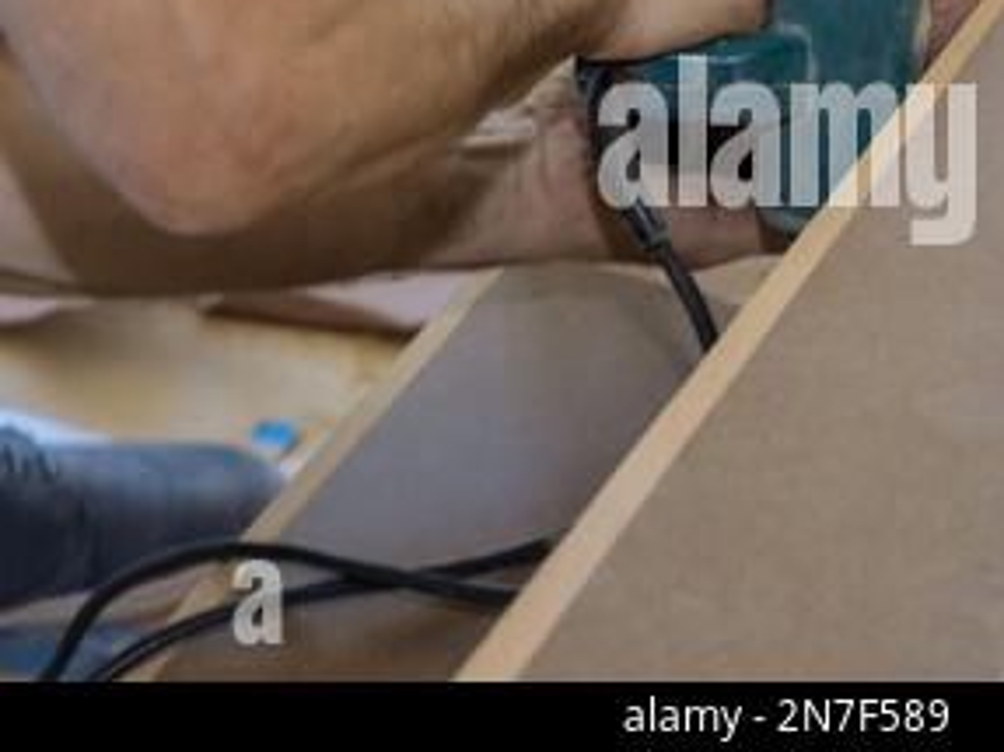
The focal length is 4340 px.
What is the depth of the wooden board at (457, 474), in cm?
217.5
